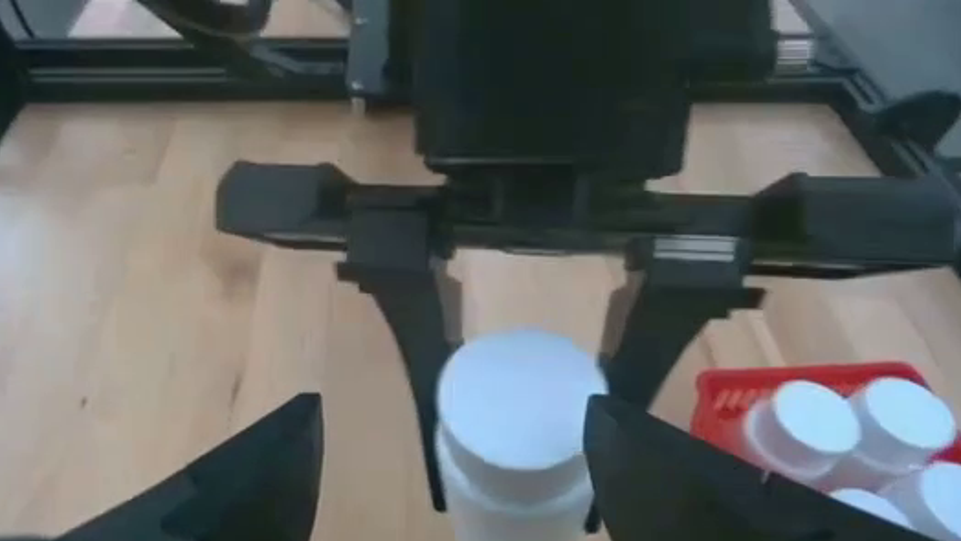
Which direction, right or left, would the bottle at <802, 430> need to go to end up on the other side of the white cap at <519, 376> as seen by the camera?

left

Name the side of the white cap at <519, 376> where the bottle at <802, 430> is, left or right.

right

